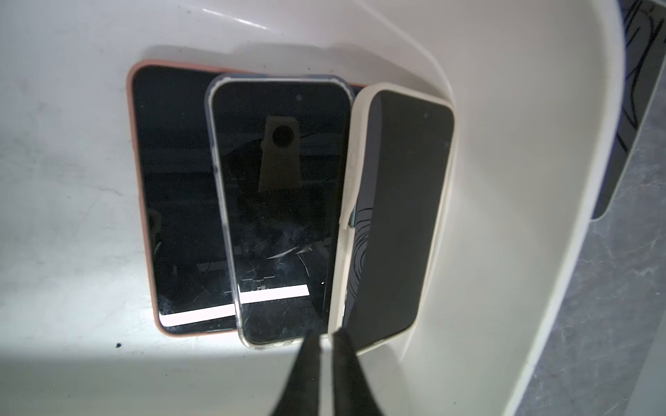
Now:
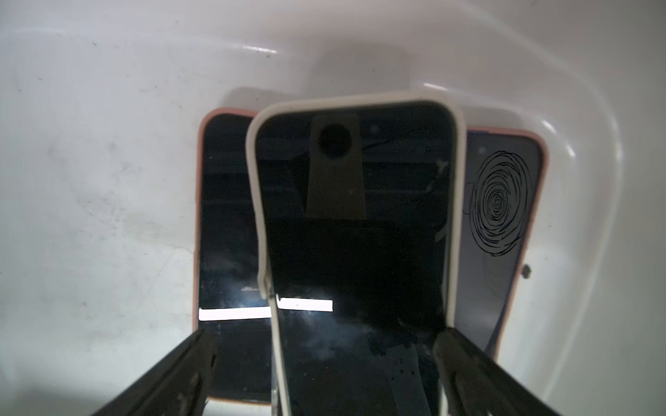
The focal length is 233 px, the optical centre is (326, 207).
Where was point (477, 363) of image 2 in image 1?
on the gripper
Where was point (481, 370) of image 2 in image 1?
on the gripper
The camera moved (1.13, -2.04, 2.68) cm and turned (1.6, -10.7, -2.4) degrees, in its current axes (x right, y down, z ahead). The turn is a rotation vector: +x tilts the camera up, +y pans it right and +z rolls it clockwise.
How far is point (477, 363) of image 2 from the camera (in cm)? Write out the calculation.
Same point in image 1: it moves with the camera, so can't triangulate
Estimated depth ≈ 7.4 cm
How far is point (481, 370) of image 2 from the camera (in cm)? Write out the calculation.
Same point in image 1: it moves with the camera, so can't triangulate
Estimated depth ≈ 7.2 cm
